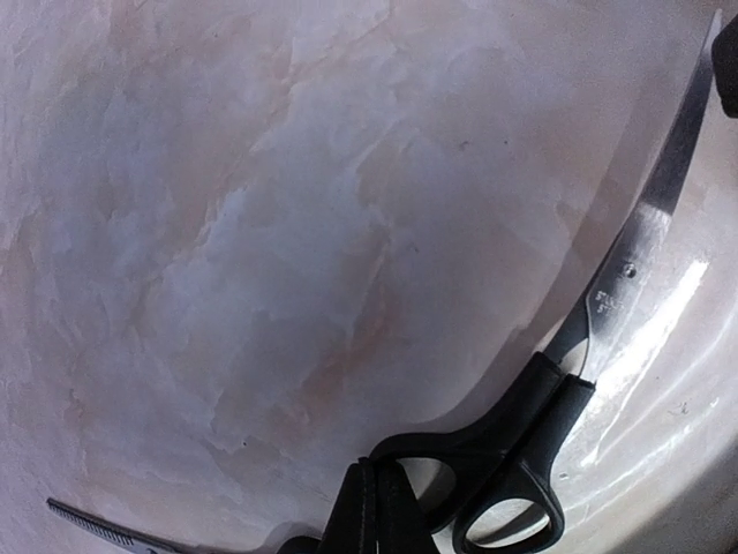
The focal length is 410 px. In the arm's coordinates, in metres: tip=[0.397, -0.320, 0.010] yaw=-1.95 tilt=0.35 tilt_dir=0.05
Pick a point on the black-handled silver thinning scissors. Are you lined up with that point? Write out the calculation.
Black-handled silver thinning scissors: at (501, 456)
Spot straight below the gripper: (376, 474)
Error right in the image ≈ 0.031 m
Error up in the image ≈ 0.008 m
Image right, in the arm's axes = (cos(yaw), sin(yaw)) = (cos(-1.95), sin(-1.95)) = (-0.370, -0.929)
Image up, in the arm's axes = (-sin(yaw), cos(yaw)) = (0.929, -0.370)
Move = error right * image right + error up * image up = 0.031 * (-0.370, -0.929) + 0.008 * (0.929, -0.370) = (-0.004, -0.032) m
New position = tip + move = (0.397, -0.320) + (-0.004, -0.032) = (0.393, -0.352) m
Length of the move = sqrt((-0.004)^2 + (-0.032)^2) = 0.032 m
Lined up (within 0.02 m)? 0.032 >= 0.02, so no
